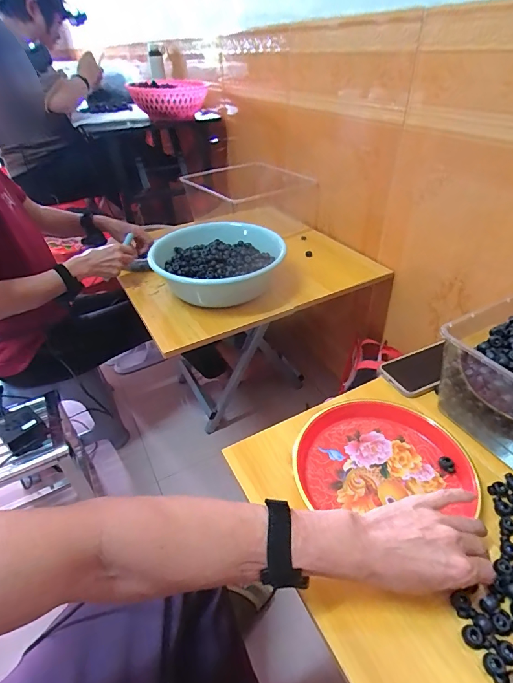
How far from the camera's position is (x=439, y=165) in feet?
2.25

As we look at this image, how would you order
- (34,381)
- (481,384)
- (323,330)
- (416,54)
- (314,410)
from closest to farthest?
(481,384), (314,410), (416,54), (34,381), (323,330)

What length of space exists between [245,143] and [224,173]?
0.24 m

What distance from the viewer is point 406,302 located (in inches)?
35.57

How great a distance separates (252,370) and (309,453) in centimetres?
71.3

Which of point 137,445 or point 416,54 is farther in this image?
point 137,445

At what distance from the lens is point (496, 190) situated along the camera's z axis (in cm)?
62.4

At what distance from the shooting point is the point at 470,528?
14.69 inches

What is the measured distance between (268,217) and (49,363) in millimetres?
746

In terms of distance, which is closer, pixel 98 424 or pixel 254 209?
pixel 98 424

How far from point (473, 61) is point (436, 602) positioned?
73.6 cm

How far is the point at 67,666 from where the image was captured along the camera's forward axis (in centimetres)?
42.5

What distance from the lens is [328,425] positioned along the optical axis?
54.8 centimetres

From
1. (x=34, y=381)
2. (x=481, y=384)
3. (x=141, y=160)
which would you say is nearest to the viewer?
(x=481, y=384)

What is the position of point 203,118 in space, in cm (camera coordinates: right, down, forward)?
(-17.2, -72.9, 123.3)

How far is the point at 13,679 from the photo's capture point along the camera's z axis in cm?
41.5

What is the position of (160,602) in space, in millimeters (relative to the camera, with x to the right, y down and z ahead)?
(-127, 345, 498)

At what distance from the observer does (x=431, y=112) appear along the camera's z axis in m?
0.66

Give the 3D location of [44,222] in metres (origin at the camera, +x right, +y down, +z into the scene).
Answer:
(-0.494, -0.277, 0.880)

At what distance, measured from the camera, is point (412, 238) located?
2.707 feet

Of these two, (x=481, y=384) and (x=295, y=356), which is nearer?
(x=481, y=384)

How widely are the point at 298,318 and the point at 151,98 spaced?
2.693ft

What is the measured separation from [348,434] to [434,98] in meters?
0.59
